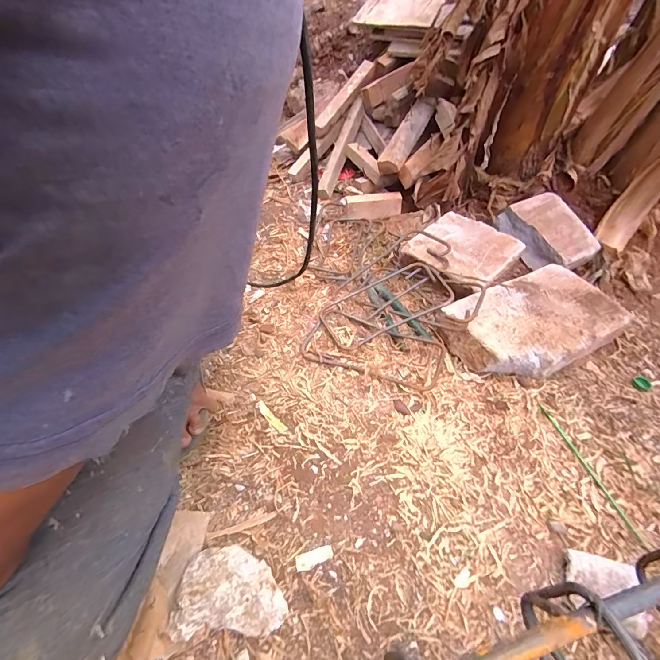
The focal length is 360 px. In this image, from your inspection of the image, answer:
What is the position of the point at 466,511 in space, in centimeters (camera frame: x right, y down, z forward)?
(18.7, 24.9, 49.4)

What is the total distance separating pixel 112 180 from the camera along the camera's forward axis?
0.09 meters

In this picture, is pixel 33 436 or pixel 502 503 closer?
pixel 33 436

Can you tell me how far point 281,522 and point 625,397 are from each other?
650 mm

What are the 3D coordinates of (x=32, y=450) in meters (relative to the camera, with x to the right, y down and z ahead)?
(-0.102, 0.041, 0.122)

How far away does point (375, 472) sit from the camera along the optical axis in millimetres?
518

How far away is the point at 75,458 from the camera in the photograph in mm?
135

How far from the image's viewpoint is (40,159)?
7.8cm

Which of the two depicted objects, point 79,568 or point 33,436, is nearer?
point 33,436

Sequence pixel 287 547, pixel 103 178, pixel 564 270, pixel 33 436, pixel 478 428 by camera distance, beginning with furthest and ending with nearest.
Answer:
pixel 564 270 > pixel 478 428 > pixel 287 547 > pixel 33 436 > pixel 103 178

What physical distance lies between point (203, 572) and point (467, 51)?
1.29 meters

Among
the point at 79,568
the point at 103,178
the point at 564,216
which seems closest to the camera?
the point at 103,178

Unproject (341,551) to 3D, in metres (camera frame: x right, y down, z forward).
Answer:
(0.014, 0.265, 0.432)

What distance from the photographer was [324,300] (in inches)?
29.96

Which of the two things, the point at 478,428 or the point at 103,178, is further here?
the point at 478,428

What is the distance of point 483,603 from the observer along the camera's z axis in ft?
1.40

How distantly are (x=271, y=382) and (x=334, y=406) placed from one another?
11.5cm

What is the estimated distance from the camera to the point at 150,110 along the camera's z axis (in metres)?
0.08

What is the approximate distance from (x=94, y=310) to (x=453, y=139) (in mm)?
917

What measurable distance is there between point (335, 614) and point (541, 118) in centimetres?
101.4

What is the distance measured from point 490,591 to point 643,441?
40.1 cm

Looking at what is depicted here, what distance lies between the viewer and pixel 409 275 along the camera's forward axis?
767mm

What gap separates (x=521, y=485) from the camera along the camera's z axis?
537 millimetres
